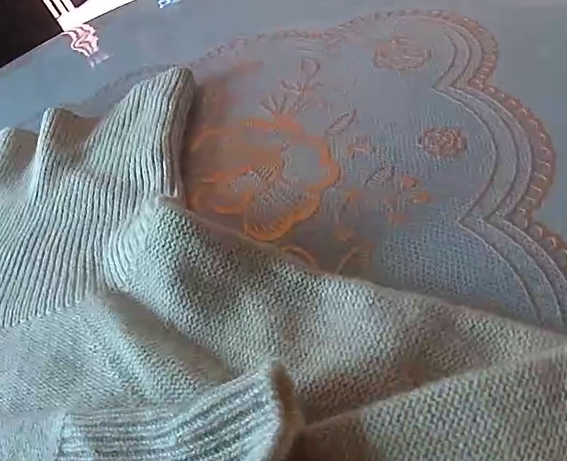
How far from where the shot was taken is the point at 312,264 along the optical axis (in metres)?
0.171

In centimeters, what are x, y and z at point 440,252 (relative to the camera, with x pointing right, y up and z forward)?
(5.1, -0.6, 15.8)

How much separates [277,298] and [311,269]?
0.015 meters

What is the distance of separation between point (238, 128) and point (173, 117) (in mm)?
39

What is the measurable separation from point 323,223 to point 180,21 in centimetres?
28.4

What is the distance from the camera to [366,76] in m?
0.240

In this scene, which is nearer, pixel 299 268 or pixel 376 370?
pixel 376 370

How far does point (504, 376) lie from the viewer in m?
0.103

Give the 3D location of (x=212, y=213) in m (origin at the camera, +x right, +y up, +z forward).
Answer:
(-0.029, 0.007, 0.205)

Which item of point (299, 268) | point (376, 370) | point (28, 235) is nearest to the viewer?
point (376, 370)

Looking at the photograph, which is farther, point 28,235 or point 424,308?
point 28,235

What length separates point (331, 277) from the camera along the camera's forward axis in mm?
153

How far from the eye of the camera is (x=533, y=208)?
0.159 metres

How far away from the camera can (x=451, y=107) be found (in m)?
0.206

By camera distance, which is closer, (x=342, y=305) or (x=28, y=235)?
(x=342, y=305)

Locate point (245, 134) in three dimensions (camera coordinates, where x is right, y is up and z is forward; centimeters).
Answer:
(-1.7, 4.6, 23.7)

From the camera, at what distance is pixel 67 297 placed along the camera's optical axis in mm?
189

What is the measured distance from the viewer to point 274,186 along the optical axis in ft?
0.671

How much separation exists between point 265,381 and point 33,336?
113mm

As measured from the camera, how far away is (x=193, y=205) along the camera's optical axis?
0.213m

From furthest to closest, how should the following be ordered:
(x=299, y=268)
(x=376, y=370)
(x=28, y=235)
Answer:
(x=28, y=235) → (x=299, y=268) → (x=376, y=370)

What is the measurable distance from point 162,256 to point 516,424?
0.125 metres

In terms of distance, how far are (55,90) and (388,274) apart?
352 millimetres
